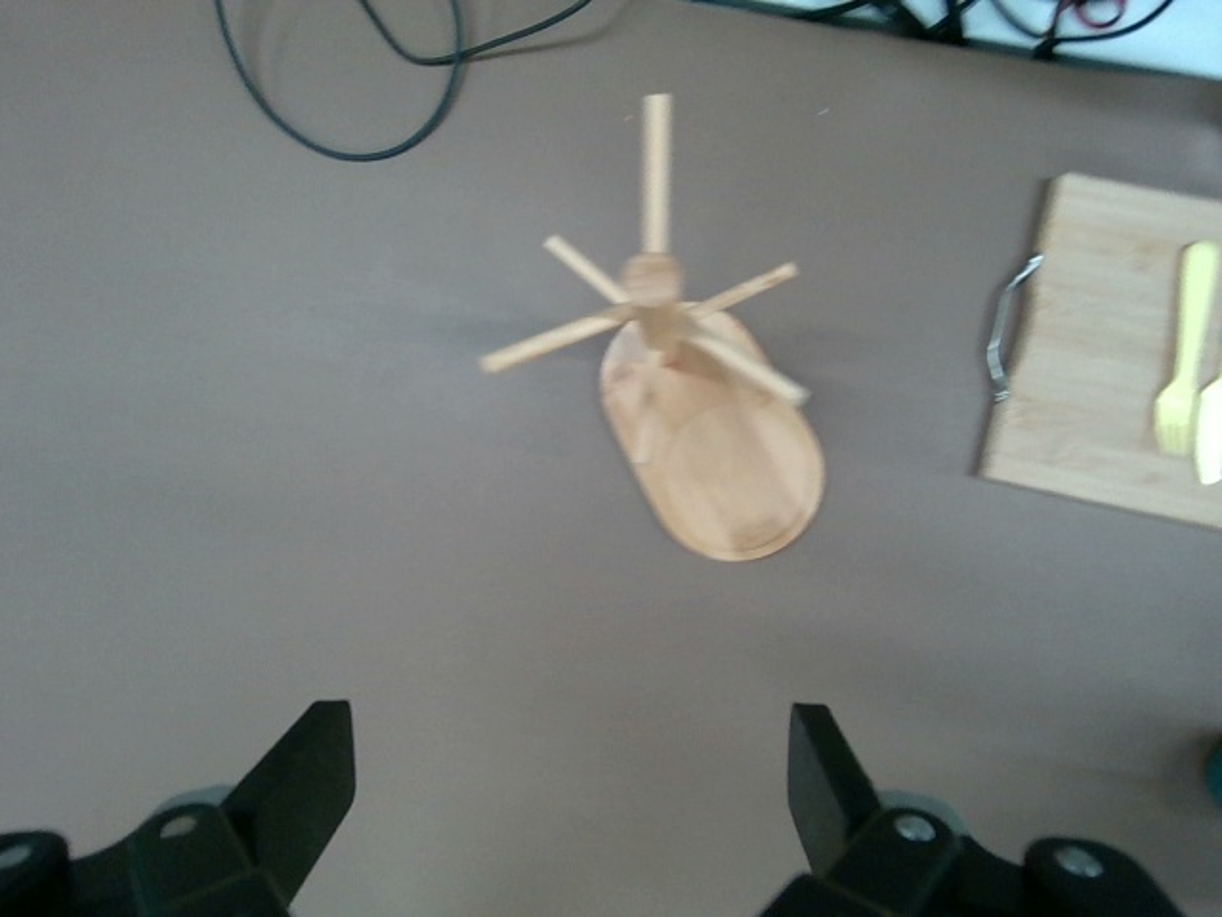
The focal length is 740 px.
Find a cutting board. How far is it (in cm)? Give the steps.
Location: (1072, 434)
Edges: (1099, 503), (1165, 191)
Apparent span = √((1165 - 1099)² + (503 - 191)²) = 319 px
Actual span ≈ 24.1 cm
Depth = focal length · actual span / apparent span = 740 · 24.1 / 319 = 55.9 cm
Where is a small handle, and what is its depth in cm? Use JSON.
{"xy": [999, 377], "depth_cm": 58.0}
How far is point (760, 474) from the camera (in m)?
0.595
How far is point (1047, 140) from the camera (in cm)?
57.4
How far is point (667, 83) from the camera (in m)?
0.598
